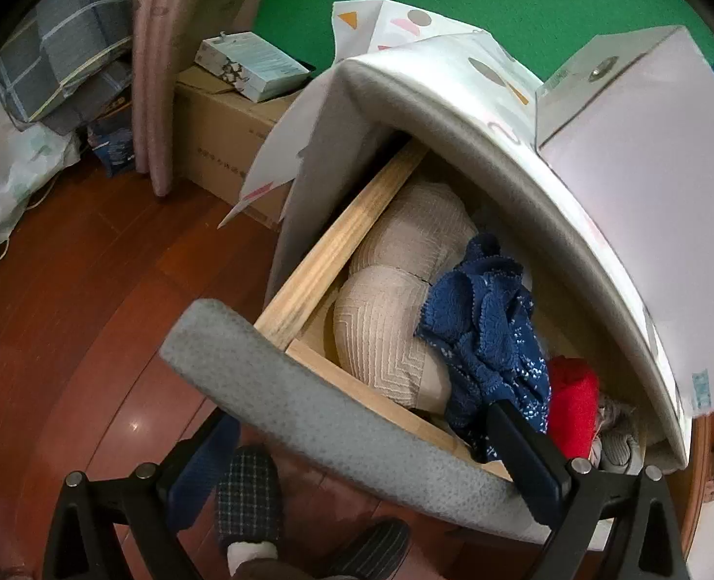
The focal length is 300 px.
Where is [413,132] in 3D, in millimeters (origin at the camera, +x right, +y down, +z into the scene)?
(21, -60, 101)

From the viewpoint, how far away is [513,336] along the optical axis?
113mm

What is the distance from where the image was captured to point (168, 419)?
35.6cm

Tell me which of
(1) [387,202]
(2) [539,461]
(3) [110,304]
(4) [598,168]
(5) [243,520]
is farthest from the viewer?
(3) [110,304]

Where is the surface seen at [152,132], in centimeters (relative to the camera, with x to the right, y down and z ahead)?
(-30.8, -24.7, 32.8)

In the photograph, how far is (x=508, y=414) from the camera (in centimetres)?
8.7

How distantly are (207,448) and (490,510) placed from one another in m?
0.098

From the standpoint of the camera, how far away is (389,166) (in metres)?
0.160

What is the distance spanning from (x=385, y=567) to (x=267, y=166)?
0.512 metres

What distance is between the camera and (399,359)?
117mm

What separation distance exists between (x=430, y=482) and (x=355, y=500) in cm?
43.8

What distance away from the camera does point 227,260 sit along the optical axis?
19.42 inches

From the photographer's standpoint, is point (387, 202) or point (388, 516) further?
point (388, 516)

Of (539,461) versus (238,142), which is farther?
(238,142)

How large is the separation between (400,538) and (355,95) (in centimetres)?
53.6

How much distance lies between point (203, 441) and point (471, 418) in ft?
0.333

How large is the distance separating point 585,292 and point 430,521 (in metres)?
0.544

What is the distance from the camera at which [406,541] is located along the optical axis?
35.6cm

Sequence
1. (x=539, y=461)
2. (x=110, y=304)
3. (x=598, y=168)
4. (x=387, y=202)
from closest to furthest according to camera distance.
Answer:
(x=539, y=461)
(x=598, y=168)
(x=387, y=202)
(x=110, y=304)

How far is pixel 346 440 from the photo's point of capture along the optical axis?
2.86 inches

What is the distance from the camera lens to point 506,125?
0.104 metres

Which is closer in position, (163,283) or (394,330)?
(394,330)

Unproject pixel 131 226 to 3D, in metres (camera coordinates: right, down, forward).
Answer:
(-0.431, -0.132, 0.442)
